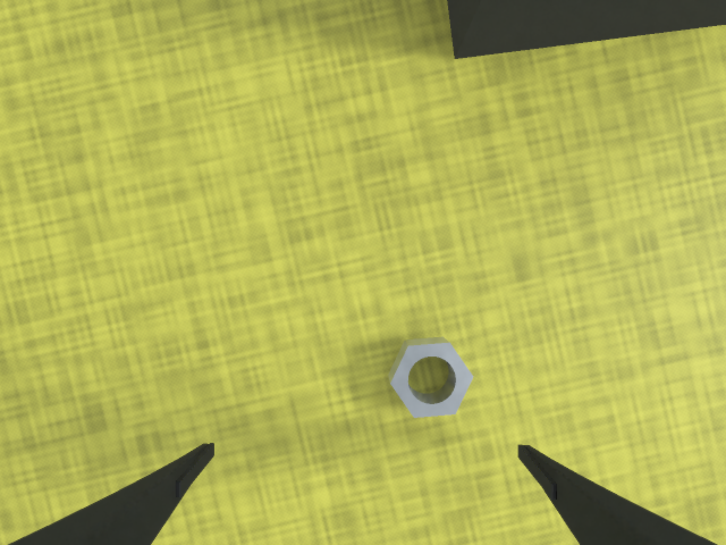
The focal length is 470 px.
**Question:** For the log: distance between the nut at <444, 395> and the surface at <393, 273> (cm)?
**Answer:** About 4.9 cm.

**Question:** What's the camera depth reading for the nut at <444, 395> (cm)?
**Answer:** About 17.0 cm.

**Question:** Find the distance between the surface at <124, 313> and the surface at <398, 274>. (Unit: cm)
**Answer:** About 10.6 cm.

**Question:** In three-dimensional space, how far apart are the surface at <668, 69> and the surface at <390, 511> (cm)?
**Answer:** About 19.9 cm.

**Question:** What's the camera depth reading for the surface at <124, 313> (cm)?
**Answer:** About 17.8 cm.

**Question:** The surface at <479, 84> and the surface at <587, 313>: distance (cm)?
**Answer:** About 9.7 cm.

